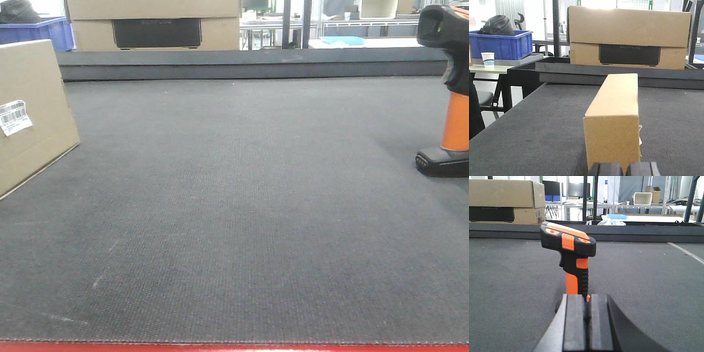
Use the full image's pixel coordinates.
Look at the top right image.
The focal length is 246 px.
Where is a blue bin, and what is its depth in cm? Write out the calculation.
Position in the image: (500, 44)
Edge pixels: (499, 35), (500, 59)
Size in the image = √((500 − 499)² + (59 − 35)²) = 24 px
True size ≈ 15.2 cm
Depth = focal length × true size ÷ size in the image = 246 × 15.2 ÷ 24 = 155.8 cm
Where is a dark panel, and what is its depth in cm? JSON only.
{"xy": [630, 55], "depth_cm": 99.3}
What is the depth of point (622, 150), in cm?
26.3
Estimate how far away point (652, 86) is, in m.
1.000
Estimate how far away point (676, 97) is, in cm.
86.6
